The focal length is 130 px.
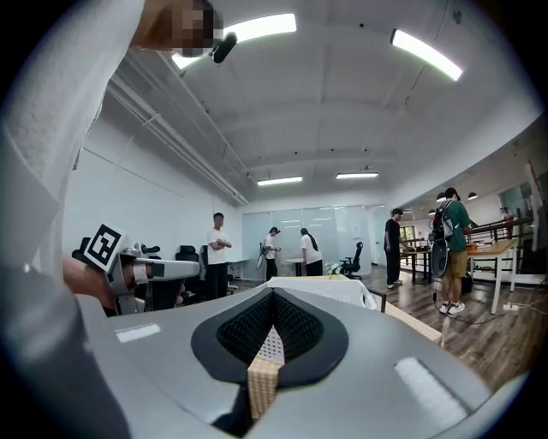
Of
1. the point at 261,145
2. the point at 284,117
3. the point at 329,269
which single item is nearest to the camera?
the point at 329,269

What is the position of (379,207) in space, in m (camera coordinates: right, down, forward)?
(3.721, -0.444, 3.815)

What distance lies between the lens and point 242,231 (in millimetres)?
4484

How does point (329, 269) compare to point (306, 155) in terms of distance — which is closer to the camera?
point (329, 269)

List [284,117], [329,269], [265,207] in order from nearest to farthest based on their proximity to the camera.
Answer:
[329,269] < [284,117] < [265,207]

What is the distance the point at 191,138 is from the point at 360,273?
5894 mm

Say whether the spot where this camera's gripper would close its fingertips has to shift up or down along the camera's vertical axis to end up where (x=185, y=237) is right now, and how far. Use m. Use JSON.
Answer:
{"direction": "down", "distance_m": 0.298}

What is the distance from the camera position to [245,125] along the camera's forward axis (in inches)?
93.70

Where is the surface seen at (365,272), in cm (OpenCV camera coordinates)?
(279.9, 159.2, 334.9)

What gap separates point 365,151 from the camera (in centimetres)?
309.8

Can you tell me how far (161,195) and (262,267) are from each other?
3.395 metres

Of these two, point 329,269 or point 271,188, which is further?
point 271,188

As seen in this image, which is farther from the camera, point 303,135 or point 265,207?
point 265,207

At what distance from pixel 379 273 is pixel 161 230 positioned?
5.403 metres

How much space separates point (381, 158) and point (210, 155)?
4.944 meters

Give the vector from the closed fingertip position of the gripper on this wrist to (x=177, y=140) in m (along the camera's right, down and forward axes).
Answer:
(-1.464, -1.277, 1.403)

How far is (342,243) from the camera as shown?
3702 millimetres

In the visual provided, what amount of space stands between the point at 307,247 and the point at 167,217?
2.867 meters

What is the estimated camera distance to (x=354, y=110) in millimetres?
1937

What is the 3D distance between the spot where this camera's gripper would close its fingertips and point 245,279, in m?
4.545

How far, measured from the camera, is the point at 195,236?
2581 mm

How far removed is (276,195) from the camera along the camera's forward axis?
4512mm

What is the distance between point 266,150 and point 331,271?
335.3cm

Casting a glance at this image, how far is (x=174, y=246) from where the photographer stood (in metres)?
2.010

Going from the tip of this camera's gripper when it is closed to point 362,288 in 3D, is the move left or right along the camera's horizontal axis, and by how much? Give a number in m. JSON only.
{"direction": "right", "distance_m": 0.307}

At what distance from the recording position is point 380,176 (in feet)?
12.722

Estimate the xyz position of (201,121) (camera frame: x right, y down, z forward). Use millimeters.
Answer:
(-1537, -2101, 2128)
